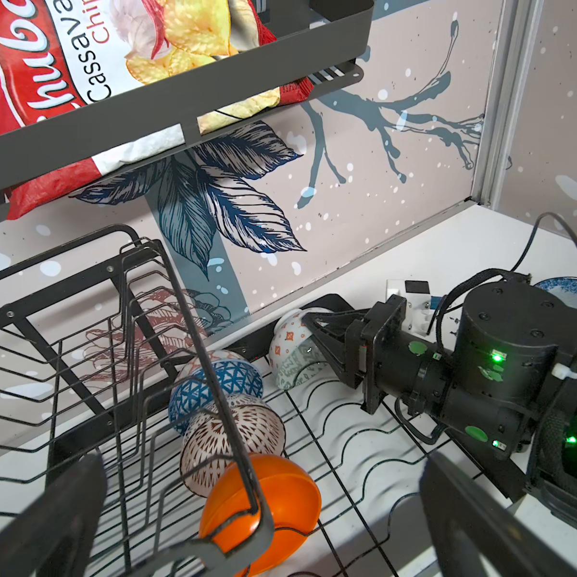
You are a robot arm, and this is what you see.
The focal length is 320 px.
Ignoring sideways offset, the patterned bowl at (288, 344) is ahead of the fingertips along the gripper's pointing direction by 284mm.
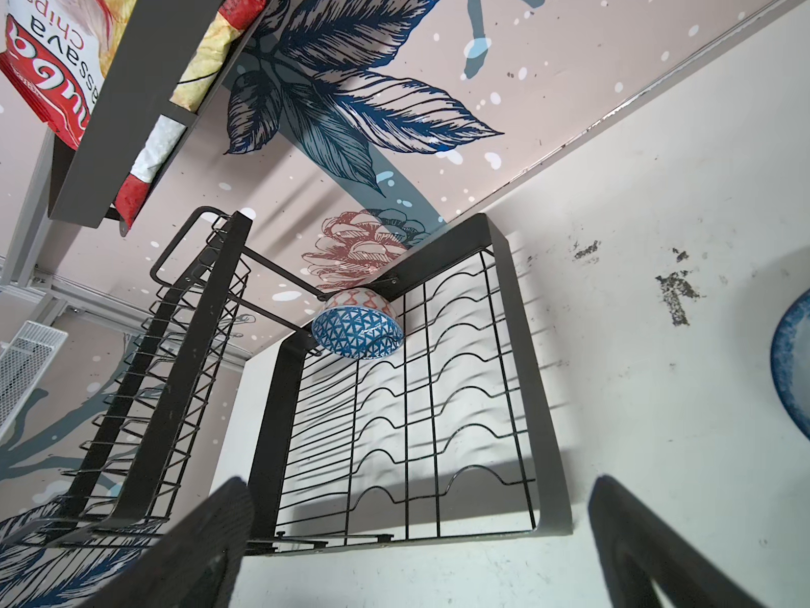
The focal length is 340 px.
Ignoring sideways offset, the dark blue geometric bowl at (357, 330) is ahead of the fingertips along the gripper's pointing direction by 322mm.
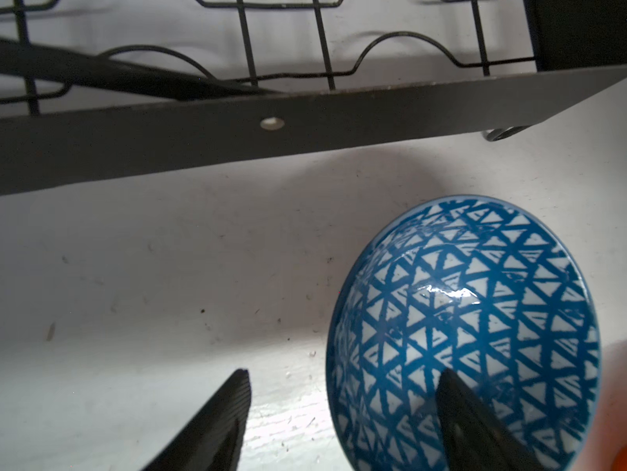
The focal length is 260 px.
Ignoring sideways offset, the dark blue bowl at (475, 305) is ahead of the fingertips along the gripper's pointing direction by 48mm.
